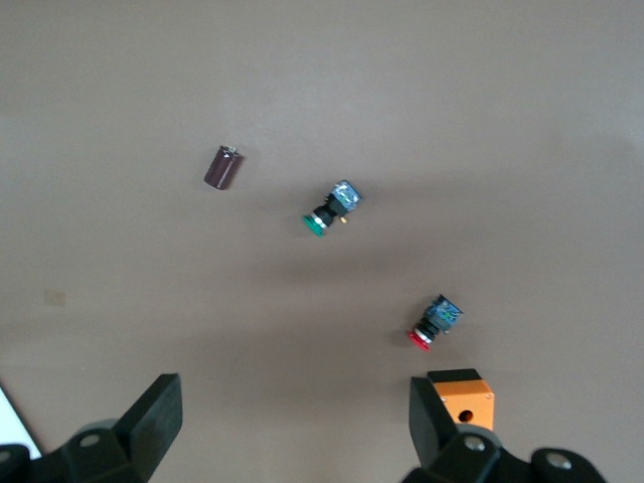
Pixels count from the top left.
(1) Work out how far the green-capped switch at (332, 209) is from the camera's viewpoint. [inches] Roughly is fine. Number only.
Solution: 20
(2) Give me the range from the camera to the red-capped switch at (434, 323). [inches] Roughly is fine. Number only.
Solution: 22
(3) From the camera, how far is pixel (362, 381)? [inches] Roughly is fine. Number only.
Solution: 24
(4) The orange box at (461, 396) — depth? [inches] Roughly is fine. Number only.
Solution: 21
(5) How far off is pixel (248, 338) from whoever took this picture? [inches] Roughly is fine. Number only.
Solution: 23
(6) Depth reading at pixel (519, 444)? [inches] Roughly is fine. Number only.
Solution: 25
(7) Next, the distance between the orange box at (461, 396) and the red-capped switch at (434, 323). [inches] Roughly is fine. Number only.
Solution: 4
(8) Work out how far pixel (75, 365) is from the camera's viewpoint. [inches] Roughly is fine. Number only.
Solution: 23
